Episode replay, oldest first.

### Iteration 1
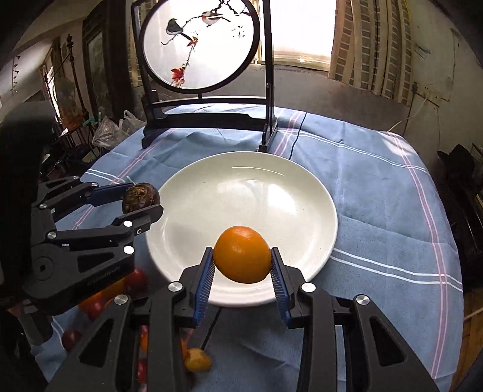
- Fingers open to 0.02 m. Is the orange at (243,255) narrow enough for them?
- Nope.
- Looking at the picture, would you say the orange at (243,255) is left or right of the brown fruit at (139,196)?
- Right.
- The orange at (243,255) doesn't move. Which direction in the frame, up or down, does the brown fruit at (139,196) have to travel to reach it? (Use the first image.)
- Down.
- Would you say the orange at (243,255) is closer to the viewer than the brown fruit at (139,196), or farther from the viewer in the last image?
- Closer.

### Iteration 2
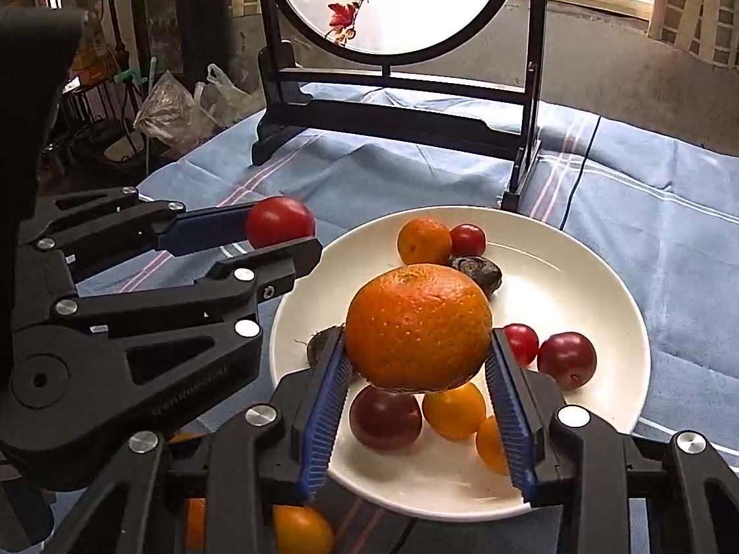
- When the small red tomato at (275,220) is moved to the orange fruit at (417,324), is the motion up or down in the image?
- Down.
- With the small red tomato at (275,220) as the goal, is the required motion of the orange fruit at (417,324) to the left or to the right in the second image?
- Left.
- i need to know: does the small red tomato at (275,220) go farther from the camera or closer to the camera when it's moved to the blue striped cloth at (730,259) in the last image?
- Farther.
